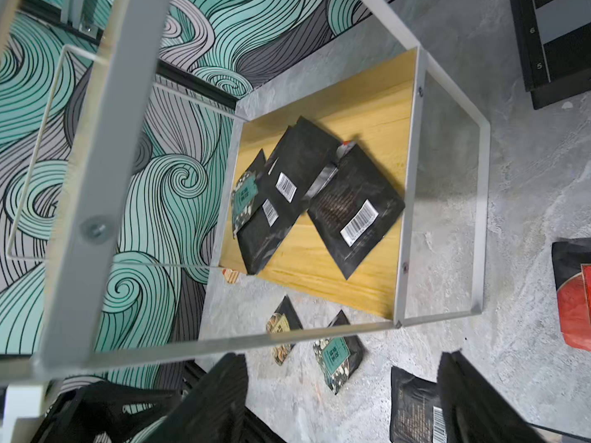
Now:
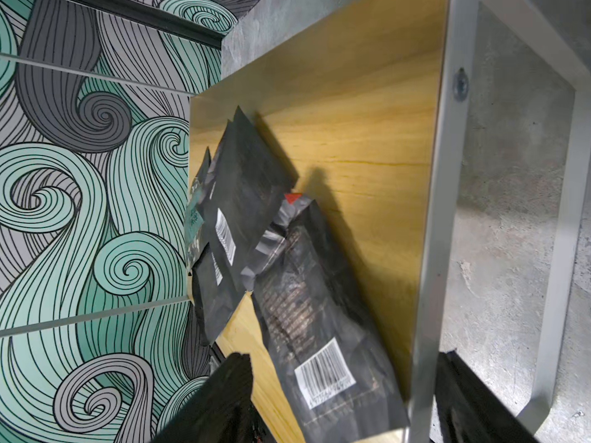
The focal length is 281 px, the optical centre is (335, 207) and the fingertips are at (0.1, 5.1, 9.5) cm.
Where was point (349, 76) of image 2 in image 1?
[372, 92]
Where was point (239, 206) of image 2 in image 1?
[302, 164]
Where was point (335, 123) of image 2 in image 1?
[366, 112]
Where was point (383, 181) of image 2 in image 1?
[391, 128]
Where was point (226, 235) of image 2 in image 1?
[287, 185]
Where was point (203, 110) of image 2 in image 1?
[257, 127]
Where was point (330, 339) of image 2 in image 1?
[364, 202]
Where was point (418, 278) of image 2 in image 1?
[404, 159]
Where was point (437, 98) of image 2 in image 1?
[412, 94]
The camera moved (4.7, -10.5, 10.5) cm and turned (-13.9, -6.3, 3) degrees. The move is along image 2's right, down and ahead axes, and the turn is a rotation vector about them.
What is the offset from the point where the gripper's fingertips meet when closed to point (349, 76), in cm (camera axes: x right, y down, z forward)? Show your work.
Same point in image 1: (372, 92)
Lens distortion: small, but non-square pixels can throw off triangulation
Depth ≈ 10.6 cm
Right of the camera ≈ 0.5 cm
Down from the camera ≈ -4.6 cm
Offset = (right, down, depth) - fingertips = (0.5, -4.6, 10.6) - (0.1, 5.1, 9.5) = (0.4, -9.7, 1.1) cm
If I closed now, would that point be between the fingertips? no
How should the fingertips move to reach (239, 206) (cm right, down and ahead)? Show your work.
Same point in image 1: (302, 164)
Lens distortion: small
Without the rotation = (302, 164) rotated by (13.9, 6.3, -3) degrees = (328, 92)
Shift in y = 92 - 206 = -114 px
Pixels from centre = 92 - 207 = -115 px
Depth = (focal length · move down - pixels from centre · move ahead) / shift = (281 · (-10.5) - (-115) · 10.5) / (-114) = (-2950.5 - (-1207.5)) / (-114) = -1743 / (-114) = 15.3 cm
Right of the camera = (x - centre x) · depth / focal length = (239 - 335) · 15.3 / 281 = -5.2 cm
Down from the camera = (y - centre y) · depth / focal length = (206 - 207) · 15.3 / 281 = -0.1 cm
Offset = (right, down, depth) - fingertips = (-5.2, -0.1, 15.3) - (0.1, 5.1, 9.5) = (-5.3, -5.2, 5.8) cm
If I closed now, would that point be between the fingertips? no
